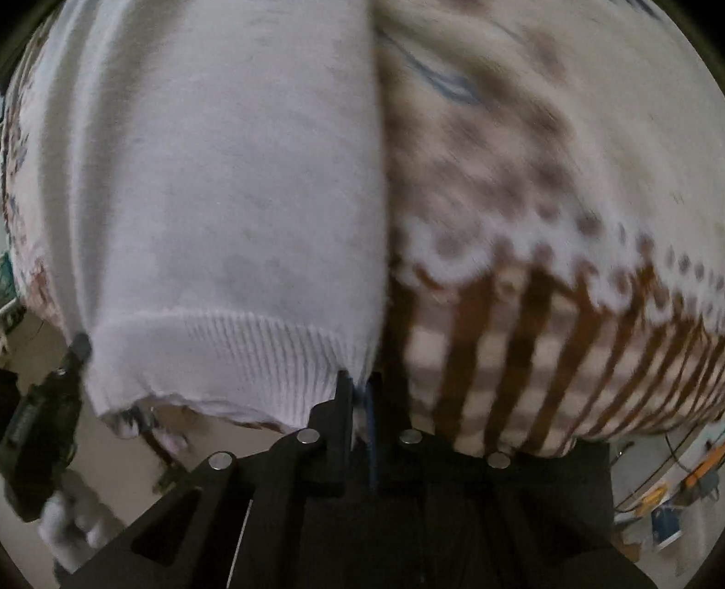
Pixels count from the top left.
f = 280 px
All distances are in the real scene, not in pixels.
If I drew a straight line from point column 406, row 69 to point column 285, row 311, how long would it be? Roughly is fine. Answer: Between point column 406, row 69 and point column 285, row 311, the distance is 122 millimetres.
Depth of point column 325, row 381 from the viewer? Roughly is fine. Answer: In this image, the depth of point column 325, row 381 is roughly 139 millimetres.
Which would the camera see as farther away: point column 406, row 69 or point column 285, row 311? Answer: Out of point column 406, row 69 and point column 285, row 311, the one further from the camera is point column 285, row 311.
